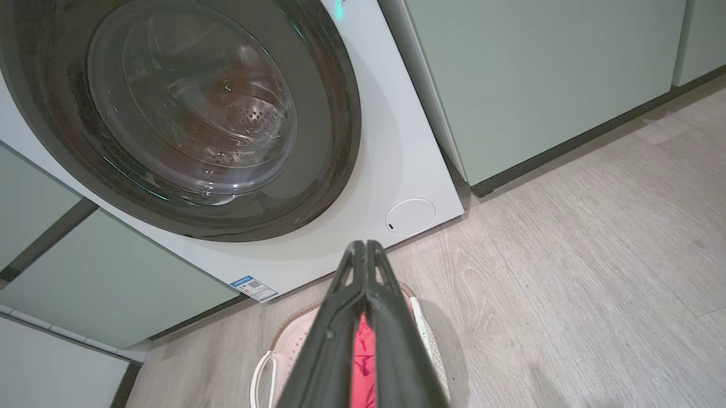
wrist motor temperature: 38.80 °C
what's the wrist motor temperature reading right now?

the wrist motor is reading 38.80 °C.

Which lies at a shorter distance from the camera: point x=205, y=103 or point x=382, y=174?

Point x=205, y=103

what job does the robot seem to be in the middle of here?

it looks like it's doing laundry, probably moving clothes between the basket and the machine.

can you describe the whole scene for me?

a white front-loading washing machine with a dark round door sits between pale green cabinets, and the view is tilted. on the light wood-look floor in front of it there's a pinkish basket with something red inside. the dark gripper reaches in from the bottom, over the basket.

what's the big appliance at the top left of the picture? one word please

washer

